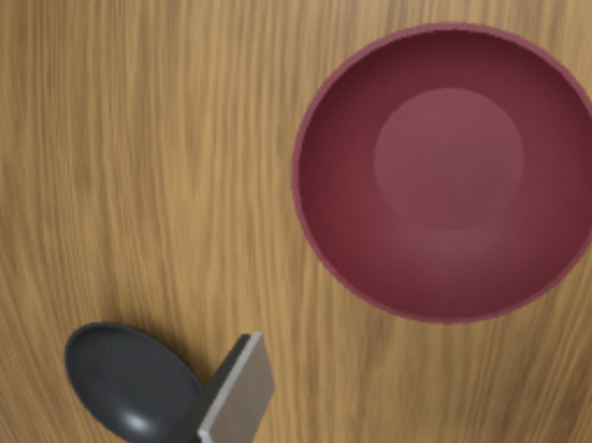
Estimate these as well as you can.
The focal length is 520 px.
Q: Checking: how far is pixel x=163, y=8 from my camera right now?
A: 9.5 in
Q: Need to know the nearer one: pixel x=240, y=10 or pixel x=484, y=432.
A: pixel x=240, y=10
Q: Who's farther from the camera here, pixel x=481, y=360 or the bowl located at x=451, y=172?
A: pixel x=481, y=360
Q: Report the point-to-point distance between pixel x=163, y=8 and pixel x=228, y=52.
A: 1.7 in
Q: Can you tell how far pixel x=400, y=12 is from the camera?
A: 8.5 in
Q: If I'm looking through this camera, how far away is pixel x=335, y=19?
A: 8.8 in
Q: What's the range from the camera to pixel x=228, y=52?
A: 9.5 in
